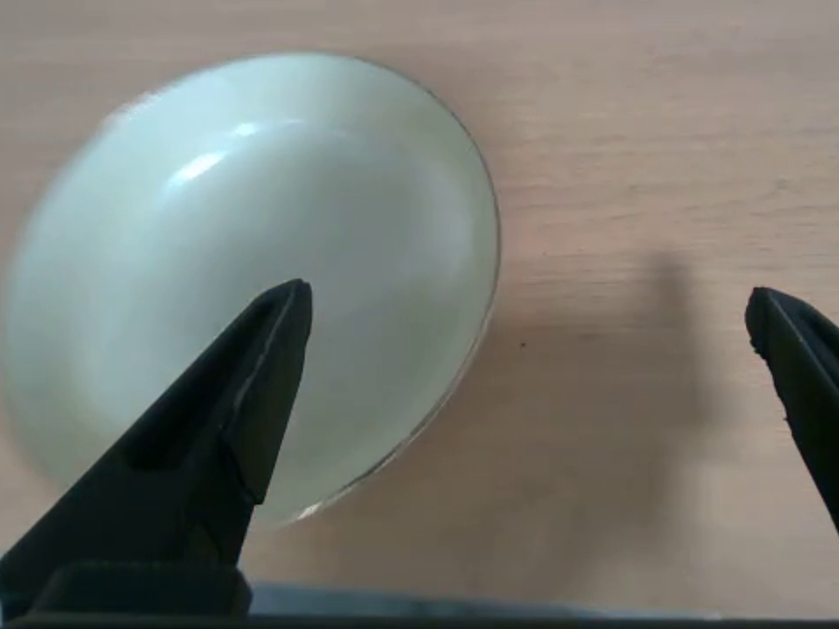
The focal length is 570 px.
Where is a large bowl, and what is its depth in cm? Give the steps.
Position in the image: (289, 169)
Edges: (22, 239), (486, 319)
Apparent size = √((486 - 22)² + (319 - 239)²) = 471 px
True size ≈ 14.5 cm
Distance from the camera = focal length · true size / apparent size = 570 · 14.5 / 471 = 17.5 cm
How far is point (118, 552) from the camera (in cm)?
6.3
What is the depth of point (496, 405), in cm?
15.6
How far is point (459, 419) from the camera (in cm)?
15.5
